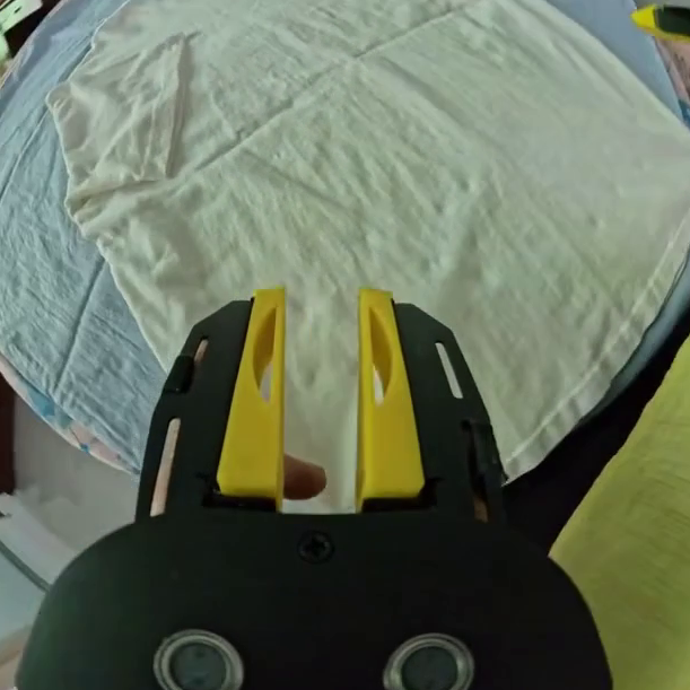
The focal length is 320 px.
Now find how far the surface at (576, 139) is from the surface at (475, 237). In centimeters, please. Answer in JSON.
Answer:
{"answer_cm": 18.7}
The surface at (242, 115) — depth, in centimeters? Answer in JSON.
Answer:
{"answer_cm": 26.0}
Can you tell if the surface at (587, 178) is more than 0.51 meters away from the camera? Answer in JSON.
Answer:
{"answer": false}
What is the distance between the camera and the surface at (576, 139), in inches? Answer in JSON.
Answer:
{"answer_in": 9.7}
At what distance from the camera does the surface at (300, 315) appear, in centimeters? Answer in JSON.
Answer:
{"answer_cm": 25.7}
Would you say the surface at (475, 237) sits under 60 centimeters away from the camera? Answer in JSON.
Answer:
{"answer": true}
